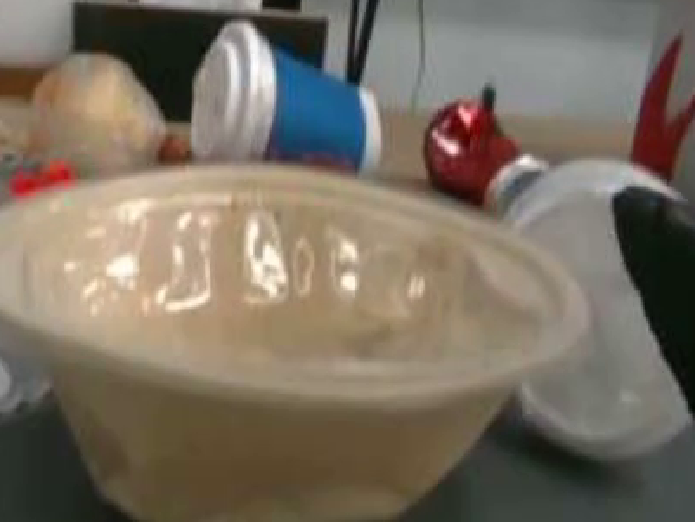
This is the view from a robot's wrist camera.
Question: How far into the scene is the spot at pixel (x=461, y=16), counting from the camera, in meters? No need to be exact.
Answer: 2.97 m

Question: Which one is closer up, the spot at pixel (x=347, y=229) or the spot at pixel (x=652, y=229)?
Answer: the spot at pixel (x=652, y=229)

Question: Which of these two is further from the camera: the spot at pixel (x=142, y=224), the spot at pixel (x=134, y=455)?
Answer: the spot at pixel (x=142, y=224)

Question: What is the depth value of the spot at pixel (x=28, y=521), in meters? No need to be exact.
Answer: 0.25 m

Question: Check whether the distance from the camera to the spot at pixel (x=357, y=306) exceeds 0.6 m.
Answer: no

